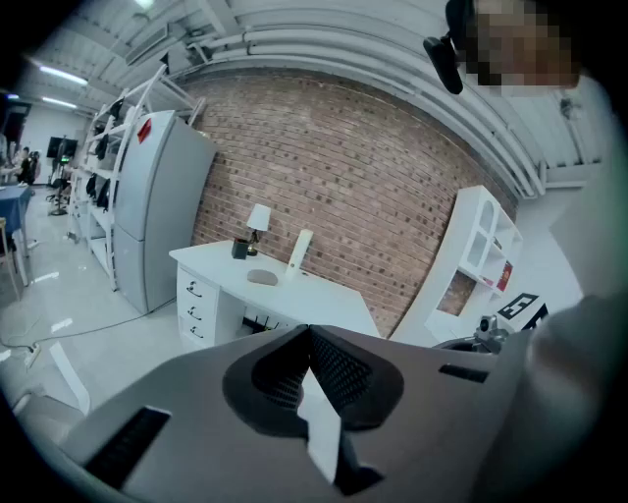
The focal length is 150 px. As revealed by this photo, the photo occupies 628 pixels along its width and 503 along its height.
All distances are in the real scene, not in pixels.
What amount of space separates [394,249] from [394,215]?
27.7 cm

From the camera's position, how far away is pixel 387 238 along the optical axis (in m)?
1.135

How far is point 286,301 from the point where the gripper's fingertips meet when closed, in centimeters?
64.1

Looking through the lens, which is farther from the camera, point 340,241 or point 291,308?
point 340,241

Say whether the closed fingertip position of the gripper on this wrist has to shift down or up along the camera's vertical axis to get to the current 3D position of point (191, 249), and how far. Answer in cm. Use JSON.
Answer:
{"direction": "up", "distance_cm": 7.1}

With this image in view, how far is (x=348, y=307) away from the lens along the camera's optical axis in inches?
34.03

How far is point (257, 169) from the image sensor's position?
1087 millimetres

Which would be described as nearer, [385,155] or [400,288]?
[385,155]

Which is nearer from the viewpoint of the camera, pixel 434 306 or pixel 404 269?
pixel 434 306

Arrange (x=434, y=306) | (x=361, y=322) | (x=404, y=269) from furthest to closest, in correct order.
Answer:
(x=404, y=269) > (x=434, y=306) > (x=361, y=322)

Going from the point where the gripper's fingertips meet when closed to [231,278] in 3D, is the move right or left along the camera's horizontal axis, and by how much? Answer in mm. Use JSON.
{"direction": "left", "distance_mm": 426}

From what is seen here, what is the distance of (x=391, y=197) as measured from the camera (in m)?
1.074

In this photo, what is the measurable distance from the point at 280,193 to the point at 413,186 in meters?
1.110

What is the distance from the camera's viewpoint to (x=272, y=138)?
40.46 inches

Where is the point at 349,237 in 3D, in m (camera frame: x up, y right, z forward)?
(0.116, 0.294, 1.153)

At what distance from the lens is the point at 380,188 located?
1065 mm

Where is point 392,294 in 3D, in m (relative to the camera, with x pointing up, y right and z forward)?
(-0.387, 0.730, 1.225)

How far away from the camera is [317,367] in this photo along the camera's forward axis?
0.092m

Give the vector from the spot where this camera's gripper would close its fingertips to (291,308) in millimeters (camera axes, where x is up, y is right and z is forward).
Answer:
(-215, -106, 555)

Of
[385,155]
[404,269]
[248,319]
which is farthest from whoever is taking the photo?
[248,319]

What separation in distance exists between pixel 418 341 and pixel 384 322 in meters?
0.398

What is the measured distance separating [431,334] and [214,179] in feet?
7.134

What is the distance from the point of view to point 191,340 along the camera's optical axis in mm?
806

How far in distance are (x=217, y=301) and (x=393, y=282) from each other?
1336 mm

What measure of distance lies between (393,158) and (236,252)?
1399mm

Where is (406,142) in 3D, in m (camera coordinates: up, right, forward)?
(0.934, 0.804, 0.970)

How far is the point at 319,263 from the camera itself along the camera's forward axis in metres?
1.208
